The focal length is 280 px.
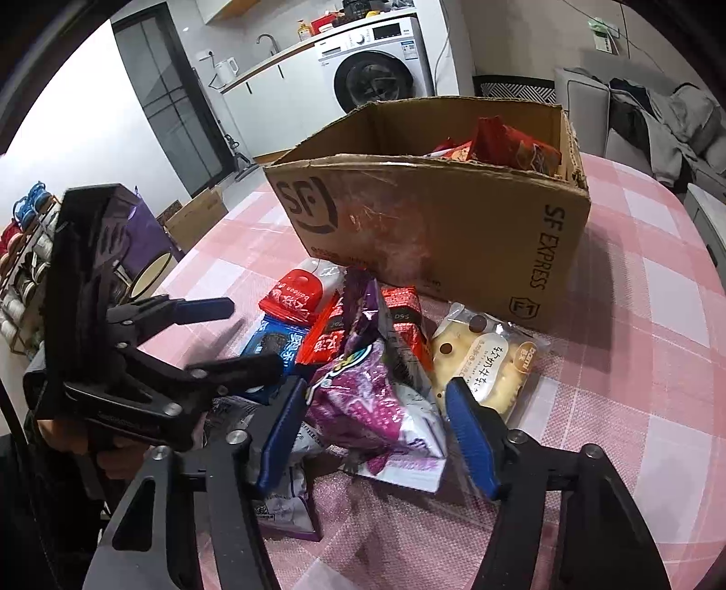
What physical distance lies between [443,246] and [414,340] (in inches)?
2.10

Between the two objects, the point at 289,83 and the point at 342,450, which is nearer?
the point at 342,450

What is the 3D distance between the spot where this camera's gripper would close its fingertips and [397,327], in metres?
0.032

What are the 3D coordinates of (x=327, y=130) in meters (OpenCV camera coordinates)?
(-0.043, -0.162, 0.207)

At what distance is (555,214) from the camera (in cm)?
9.2

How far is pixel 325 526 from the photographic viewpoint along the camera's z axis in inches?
4.56

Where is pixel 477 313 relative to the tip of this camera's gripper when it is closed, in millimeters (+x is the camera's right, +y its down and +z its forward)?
(61, -36, 34)

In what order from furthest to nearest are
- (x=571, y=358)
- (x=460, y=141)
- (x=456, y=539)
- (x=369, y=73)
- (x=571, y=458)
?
(x=369, y=73) > (x=460, y=141) > (x=571, y=358) > (x=456, y=539) > (x=571, y=458)

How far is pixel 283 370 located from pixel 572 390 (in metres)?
0.169

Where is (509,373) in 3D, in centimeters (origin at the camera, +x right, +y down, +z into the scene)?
(6.9, 3.1, 13.1)

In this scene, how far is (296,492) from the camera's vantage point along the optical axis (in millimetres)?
120

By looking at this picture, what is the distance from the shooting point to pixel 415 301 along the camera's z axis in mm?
154

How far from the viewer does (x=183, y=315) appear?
0.187m

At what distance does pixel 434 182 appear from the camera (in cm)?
11.5

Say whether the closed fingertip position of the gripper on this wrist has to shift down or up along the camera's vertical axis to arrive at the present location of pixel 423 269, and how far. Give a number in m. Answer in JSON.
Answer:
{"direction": "up", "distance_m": 0.063}

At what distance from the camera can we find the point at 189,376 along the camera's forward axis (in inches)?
4.33

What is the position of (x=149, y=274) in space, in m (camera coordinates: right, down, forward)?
(-0.885, -0.150, 0.813)

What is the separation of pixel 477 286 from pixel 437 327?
0.126 ft

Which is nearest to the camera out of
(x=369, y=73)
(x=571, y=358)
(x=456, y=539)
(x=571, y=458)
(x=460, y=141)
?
(x=571, y=458)

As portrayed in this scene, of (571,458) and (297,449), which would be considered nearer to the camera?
(571,458)

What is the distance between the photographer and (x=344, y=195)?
0.154 m

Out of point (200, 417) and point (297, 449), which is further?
point (297, 449)

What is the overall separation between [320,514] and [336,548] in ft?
0.073

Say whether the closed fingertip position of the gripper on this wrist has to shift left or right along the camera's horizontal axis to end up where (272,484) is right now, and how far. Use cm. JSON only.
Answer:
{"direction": "left", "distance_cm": 3.0}

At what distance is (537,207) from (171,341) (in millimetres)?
341

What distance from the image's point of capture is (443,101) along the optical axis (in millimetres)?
195

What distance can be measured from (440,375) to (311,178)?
0.138 metres
